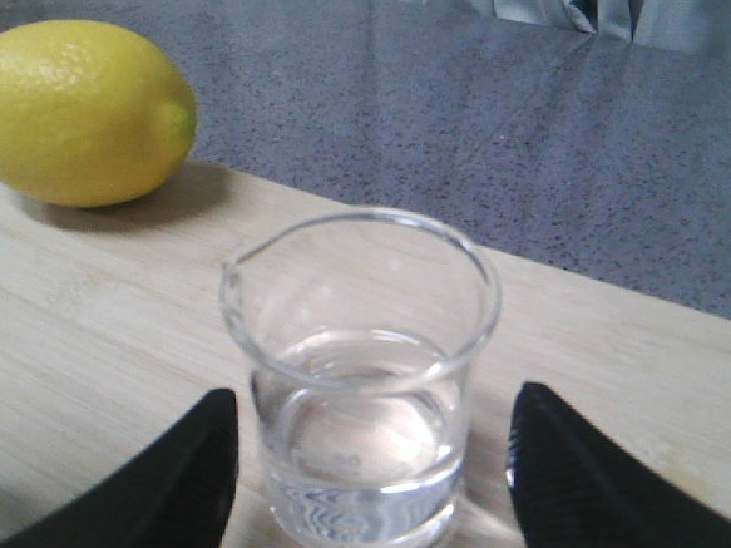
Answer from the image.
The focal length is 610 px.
Using depth, how far is the spot at column 715, row 544 from the spot at column 208, row 228, in centimetres?
19.3
Find the depth of the spot at column 715, row 544. (Unit: centimetres)
6.6
Estimate how far from the lens the spot at column 208, row 228 is. (Unit: centimetres)
22.8
What's the camera depth reading for the spot at column 1, row 122, in centimetres?
20.0
